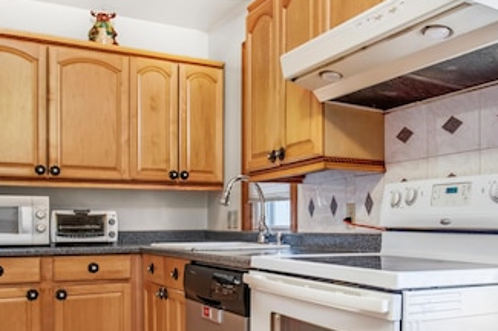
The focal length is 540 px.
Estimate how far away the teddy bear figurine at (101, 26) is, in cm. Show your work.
Edges: (103, 11), (103, 44)
Real size ≈ 21.0 cm
Size in pixels = 44 - 11 = 33 px
Distance = focal length × real size / size in pixels = 540 × 21.0 / 33 = 343.6 cm
